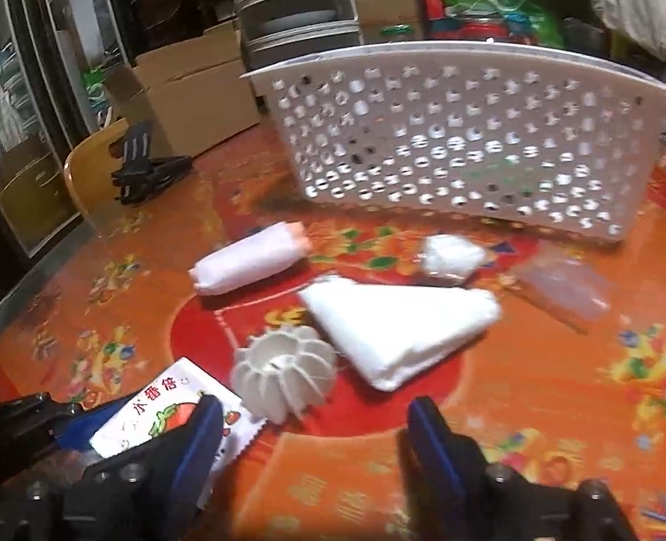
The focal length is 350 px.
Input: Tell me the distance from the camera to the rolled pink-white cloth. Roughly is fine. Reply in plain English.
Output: Estimated at 8 in.
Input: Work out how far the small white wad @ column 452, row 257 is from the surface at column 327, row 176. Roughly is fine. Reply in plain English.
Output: Roughly 5 in in a straight line.
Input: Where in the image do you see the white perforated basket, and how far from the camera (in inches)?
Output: column 463, row 145, 8 in
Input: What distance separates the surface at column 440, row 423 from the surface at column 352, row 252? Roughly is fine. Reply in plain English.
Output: approx 6 in
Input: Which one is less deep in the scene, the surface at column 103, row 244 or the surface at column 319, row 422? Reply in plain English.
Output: The nearer one is the surface at column 319, row 422.
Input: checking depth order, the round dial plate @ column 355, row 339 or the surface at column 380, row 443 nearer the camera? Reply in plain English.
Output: I can't spot any round dial plate.
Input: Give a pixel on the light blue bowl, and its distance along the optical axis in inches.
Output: I don't see a light blue bowl.
